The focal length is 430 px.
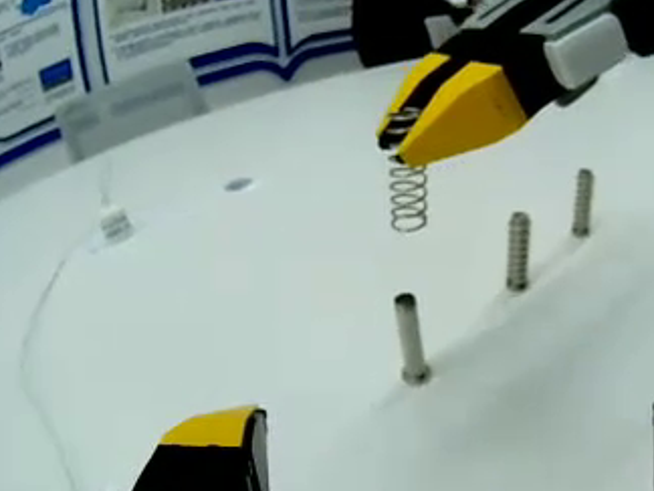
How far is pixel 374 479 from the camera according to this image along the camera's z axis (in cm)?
18.8

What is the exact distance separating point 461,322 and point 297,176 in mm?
328

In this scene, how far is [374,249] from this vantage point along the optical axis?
1.190 feet

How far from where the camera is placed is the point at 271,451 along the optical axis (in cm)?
21.6

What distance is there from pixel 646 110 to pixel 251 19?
2.014 metres

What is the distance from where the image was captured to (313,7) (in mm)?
2179

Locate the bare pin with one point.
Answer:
[410, 336]

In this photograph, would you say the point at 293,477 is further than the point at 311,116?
No

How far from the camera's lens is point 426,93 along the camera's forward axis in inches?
6.60

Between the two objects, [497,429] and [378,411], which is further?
[378,411]

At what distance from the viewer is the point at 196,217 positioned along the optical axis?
49.4cm

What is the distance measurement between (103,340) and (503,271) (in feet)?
1.090

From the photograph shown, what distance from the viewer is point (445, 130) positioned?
146 mm

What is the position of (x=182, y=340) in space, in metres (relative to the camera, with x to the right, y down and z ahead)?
(-0.113, 0.071, 0.309)

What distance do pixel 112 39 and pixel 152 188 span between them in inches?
64.41

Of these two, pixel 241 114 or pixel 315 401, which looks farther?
pixel 241 114

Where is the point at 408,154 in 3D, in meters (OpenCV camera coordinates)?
(0.030, -0.033, 0.153)

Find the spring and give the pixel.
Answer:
(410,192)

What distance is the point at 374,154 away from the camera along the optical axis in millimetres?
560
